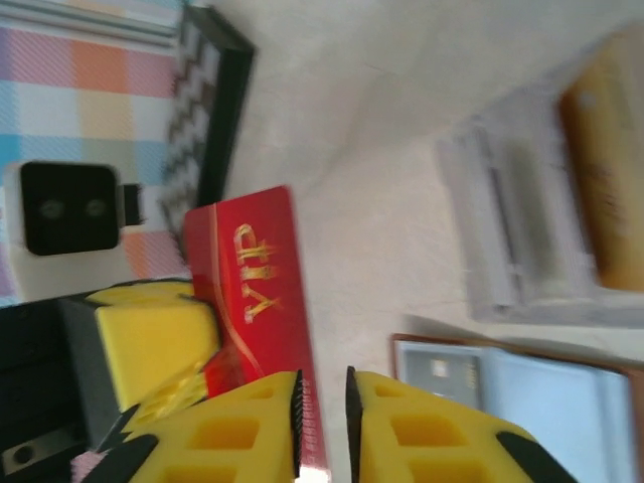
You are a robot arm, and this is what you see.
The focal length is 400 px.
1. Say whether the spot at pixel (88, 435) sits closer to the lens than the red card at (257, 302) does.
Nope.
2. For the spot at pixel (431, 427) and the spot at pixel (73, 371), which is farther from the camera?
The spot at pixel (73, 371).
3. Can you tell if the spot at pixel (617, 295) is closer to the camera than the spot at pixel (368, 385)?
Nope.
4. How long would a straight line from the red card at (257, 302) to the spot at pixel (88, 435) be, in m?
About 0.10 m.
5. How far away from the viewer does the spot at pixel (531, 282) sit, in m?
About 0.23 m.
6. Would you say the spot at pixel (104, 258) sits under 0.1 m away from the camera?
Nope.
